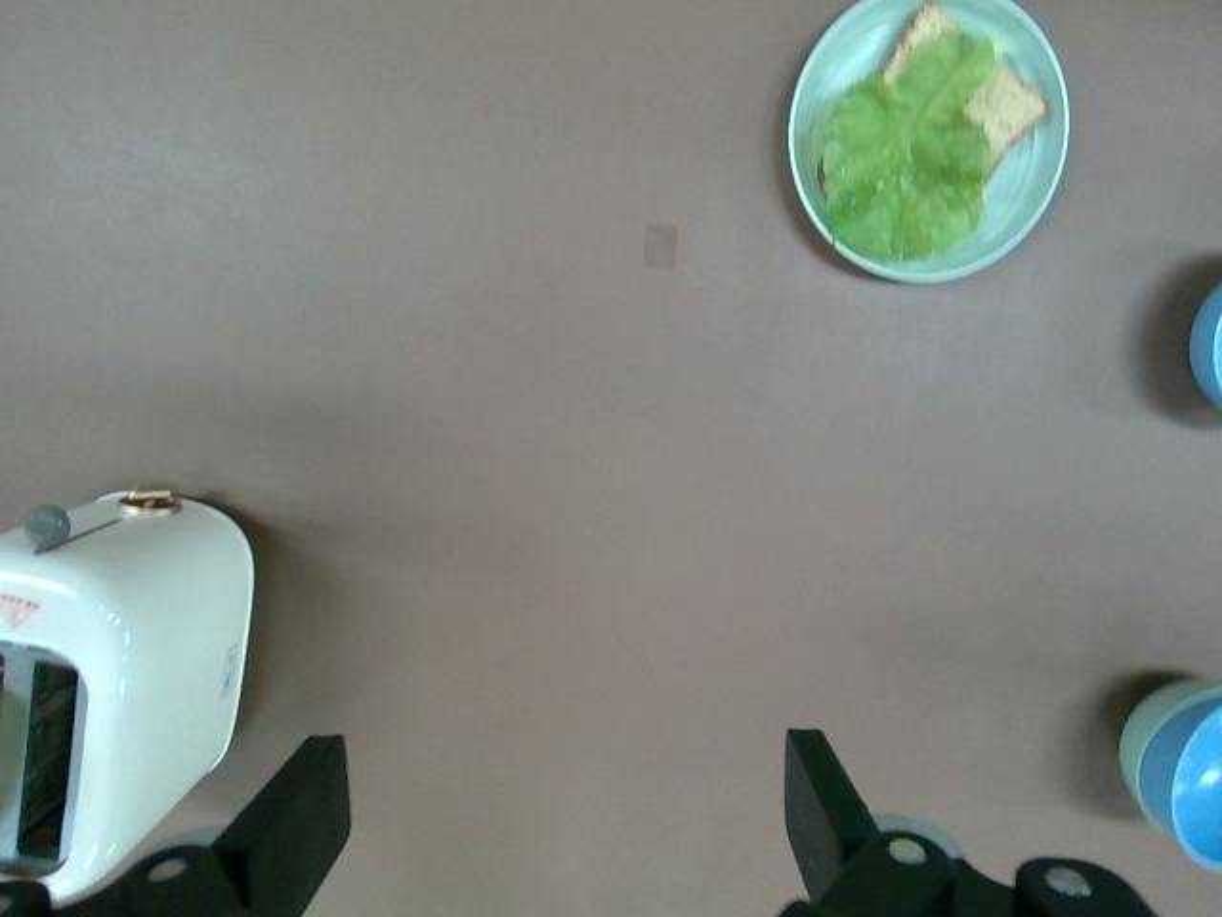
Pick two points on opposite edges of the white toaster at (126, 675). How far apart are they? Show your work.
Physical size ≈ 24.0 cm
Opposite edges: (126, 493), (126, 854)
Size in the image = 854 - 493 = 361 px
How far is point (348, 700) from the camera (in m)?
0.602
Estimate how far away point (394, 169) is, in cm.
53.1
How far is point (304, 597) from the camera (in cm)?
58.6
